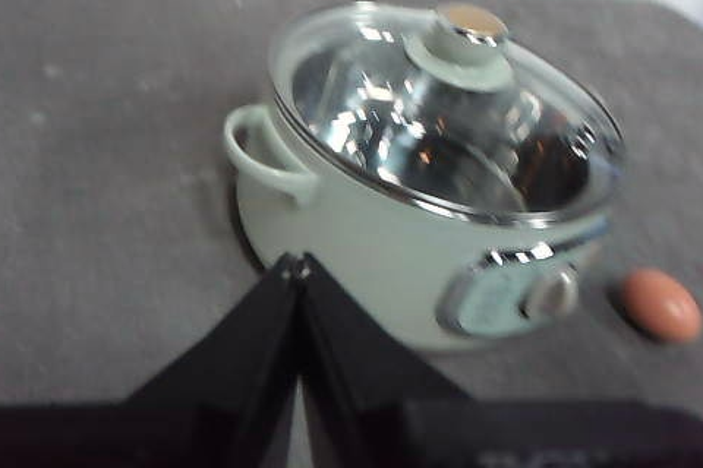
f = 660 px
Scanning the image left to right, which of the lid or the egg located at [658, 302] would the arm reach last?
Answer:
the egg
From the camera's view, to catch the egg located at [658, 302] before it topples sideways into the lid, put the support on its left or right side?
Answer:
left
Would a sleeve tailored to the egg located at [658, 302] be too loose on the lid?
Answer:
no
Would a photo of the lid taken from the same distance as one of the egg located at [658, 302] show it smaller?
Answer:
no
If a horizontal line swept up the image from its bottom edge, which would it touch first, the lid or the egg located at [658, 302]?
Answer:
the egg
